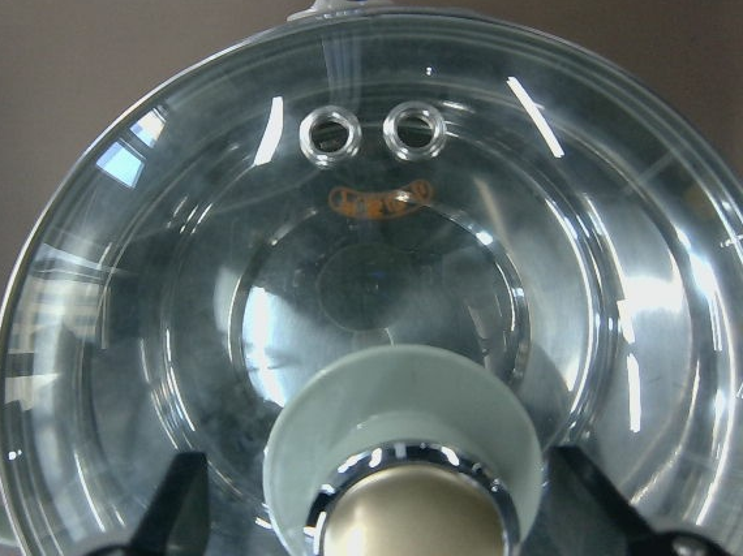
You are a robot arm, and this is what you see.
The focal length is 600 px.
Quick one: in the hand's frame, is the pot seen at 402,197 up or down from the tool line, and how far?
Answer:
up 6.9cm
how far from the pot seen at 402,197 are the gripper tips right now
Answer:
12.5cm
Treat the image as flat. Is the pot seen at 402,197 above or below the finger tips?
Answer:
above
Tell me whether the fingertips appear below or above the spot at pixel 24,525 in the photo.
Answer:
above
